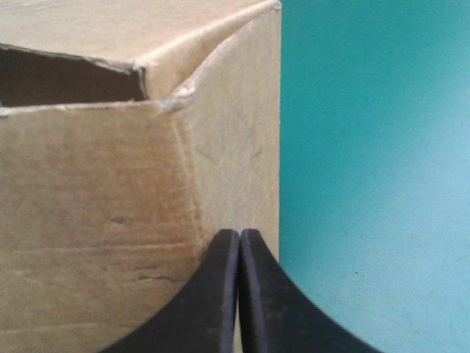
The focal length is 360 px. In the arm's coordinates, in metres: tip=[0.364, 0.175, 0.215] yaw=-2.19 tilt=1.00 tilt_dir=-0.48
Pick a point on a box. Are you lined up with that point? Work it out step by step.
Box: pixel (97, 159)
Going straight down, the gripper lands at: (280, 335)
Error right in the image ≈ -0.025 m
Error up in the image ≈ 0.008 m
Image right, in the arm's axes = (cos(yaw), sin(yaw)) = (cos(-2.19), sin(-2.19)) = (-0.580, -0.814)
Image up, in the arm's axes = (-sin(yaw), cos(yaw)) = (0.814, -0.580)
Move = error right × image right + error up × image up = -0.025 × (-0.580, -0.814) + 0.008 × (0.814, -0.580) = (0.021, 0.016) m
Goal = tip + move = (0.364, 0.175) + (0.021, 0.016) = (0.385, 0.191) m
Length of the move = √(0.021² + 0.016²) = 0.026 m
Lined up (within 0.02 m)? 0.026 ≥ 0.02, so no
